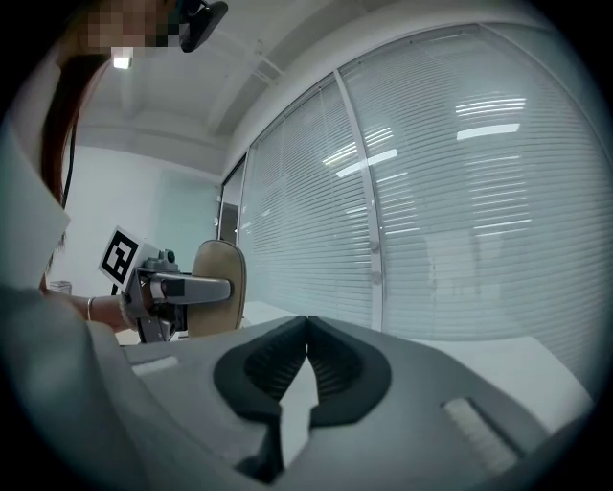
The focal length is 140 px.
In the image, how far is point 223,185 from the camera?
7.238ft

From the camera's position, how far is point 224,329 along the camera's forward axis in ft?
0.531

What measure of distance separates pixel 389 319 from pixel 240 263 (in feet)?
1.549

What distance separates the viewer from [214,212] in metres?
2.089

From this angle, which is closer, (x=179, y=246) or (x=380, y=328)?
(x=380, y=328)

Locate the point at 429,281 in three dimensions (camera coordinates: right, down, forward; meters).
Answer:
(0.363, 0.112, 0.346)

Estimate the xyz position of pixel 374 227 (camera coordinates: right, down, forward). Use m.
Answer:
(0.228, -0.055, 0.459)

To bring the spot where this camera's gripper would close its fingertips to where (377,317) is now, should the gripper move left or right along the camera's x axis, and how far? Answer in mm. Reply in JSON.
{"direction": "right", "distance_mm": 236}

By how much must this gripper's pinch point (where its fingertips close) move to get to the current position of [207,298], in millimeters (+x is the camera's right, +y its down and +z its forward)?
(-105, 8, 30)

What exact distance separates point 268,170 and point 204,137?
219.1 cm

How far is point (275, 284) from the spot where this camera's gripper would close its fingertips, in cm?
77.3

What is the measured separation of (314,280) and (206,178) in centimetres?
251.3

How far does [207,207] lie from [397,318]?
2618 millimetres

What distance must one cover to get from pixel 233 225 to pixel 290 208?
6.216 ft

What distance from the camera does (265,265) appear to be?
92.9cm

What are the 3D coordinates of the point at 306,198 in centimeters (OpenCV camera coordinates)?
(-0.7, -23.3, 72.9)

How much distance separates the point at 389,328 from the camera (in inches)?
15.61

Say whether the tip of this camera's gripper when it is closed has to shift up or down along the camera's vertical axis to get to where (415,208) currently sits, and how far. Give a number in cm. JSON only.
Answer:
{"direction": "up", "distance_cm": 16.5}

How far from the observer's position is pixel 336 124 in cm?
63.0

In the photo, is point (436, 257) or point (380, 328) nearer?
point (436, 257)

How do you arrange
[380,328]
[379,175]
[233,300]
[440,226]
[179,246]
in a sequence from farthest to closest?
[179,246] → [379,175] → [380,328] → [440,226] → [233,300]

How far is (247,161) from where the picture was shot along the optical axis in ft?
4.614

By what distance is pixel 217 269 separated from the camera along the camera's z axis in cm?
16.7

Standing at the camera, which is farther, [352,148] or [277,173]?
[277,173]

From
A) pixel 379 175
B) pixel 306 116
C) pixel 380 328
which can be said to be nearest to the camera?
pixel 380 328

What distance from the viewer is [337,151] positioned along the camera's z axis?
613mm

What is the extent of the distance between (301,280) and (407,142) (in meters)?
0.738
